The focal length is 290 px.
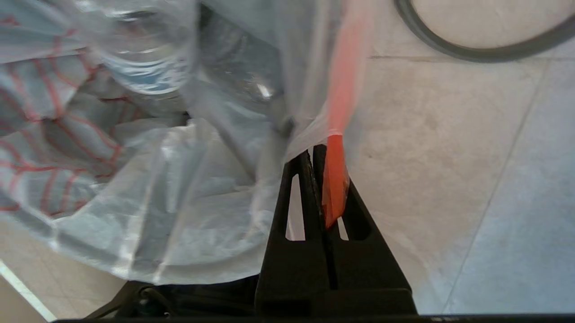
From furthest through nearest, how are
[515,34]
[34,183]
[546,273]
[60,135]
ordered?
1. [546,273]
2. [515,34]
3. [60,135]
4. [34,183]

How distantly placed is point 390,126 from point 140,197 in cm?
33.7

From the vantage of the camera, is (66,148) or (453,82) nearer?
(66,148)

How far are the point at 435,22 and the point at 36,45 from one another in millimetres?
382

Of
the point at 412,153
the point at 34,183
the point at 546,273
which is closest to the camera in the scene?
the point at 34,183

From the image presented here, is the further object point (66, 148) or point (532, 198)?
point (532, 198)

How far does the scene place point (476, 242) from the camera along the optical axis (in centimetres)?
49.8

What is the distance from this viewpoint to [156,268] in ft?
0.59

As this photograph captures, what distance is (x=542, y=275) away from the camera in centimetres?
51.7

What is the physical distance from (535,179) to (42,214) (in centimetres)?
57.5

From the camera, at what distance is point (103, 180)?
0.18m

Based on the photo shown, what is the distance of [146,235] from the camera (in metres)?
0.18

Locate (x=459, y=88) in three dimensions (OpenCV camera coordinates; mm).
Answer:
(223, -98, 374)

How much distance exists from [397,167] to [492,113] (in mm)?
143

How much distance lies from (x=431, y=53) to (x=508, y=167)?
0.21 m

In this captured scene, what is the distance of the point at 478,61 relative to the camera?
1.153ft

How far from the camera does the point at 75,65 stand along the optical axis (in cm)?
22.3

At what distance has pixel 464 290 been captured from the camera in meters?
0.56

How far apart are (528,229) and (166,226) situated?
0.56 m

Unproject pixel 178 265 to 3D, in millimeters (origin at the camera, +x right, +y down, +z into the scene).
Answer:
(-69, 65, 181)

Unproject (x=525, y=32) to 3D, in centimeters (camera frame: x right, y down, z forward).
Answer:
(27.6, -15.2, 33.3)

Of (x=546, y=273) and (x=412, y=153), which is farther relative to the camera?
(x=546, y=273)

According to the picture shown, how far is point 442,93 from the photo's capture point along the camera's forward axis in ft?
1.25
